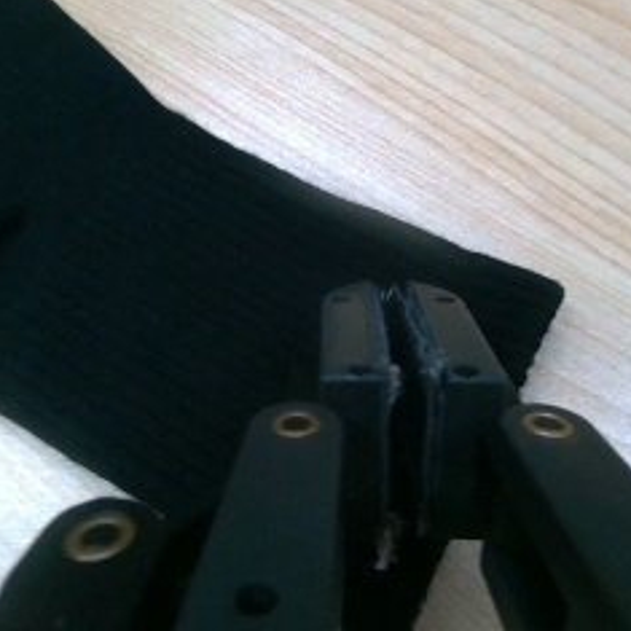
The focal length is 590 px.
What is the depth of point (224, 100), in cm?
14.4
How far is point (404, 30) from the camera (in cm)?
15.3
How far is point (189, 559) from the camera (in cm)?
6.2
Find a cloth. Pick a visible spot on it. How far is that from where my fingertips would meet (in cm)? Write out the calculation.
Where the fingertips would meet: pixel (375, 342), depth ≈ 11.2 cm
Cloth: pixel (44, 259), depth ≈ 12.2 cm
Ahead = object depth − fingertip depth = 12.2 − 11.2 = 1.0 cm
Right of the fingertips ≈ -6.8 cm
Down from the fingertips ≈ -1.7 cm
Total distance = √(ahead² + right² + down²) = √(1.0² + (-6.8)² + (-1.7)²) = 7.1 cm
